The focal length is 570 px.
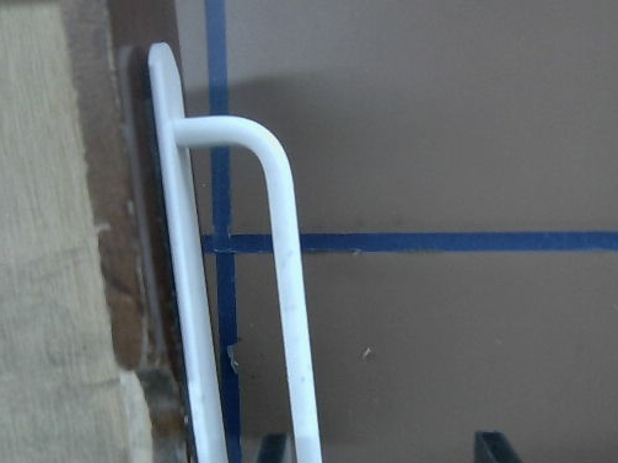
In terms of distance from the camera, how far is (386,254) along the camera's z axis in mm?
293

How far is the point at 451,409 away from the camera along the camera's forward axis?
0.959 ft

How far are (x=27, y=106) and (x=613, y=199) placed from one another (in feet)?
0.849

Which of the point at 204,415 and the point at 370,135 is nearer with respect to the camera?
the point at 204,415

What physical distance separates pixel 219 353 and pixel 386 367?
0.090 m

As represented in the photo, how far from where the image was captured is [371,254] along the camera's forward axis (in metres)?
0.294

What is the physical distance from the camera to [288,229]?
16.3cm

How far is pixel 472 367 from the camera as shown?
0.289 metres

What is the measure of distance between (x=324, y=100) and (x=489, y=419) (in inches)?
7.36

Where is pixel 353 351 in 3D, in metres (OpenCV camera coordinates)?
(0.023, 0.064, 0.299)

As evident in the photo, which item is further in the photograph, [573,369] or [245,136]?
[573,369]

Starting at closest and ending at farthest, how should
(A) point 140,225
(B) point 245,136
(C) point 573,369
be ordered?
(A) point 140,225, (B) point 245,136, (C) point 573,369

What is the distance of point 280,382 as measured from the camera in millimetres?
305

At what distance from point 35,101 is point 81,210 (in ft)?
0.134

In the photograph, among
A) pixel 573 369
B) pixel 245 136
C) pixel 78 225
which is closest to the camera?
pixel 245 136

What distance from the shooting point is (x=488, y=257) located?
285 millimetres

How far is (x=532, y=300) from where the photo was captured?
0.283 m

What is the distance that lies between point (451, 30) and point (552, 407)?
199mm

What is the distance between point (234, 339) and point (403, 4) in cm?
19.4

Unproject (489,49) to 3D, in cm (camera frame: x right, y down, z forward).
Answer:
(8.9, -9.0, 27.9)

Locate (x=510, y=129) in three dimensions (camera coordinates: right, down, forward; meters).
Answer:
(0.101, -0.051, 0.280)

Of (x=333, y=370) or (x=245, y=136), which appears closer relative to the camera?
(x=245, y=136)

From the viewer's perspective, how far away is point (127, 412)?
0.148 m
